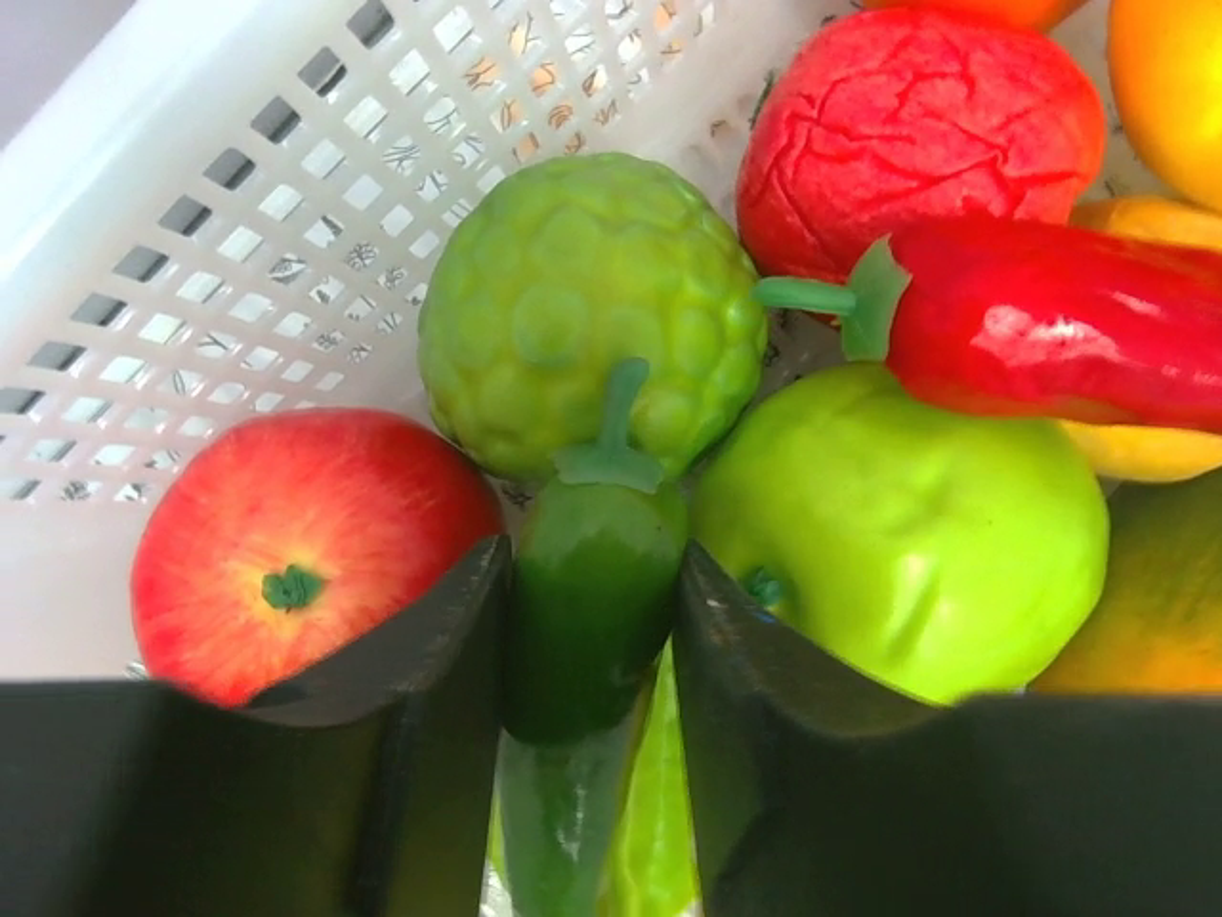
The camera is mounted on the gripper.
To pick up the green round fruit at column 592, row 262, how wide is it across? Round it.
7 centimetres.
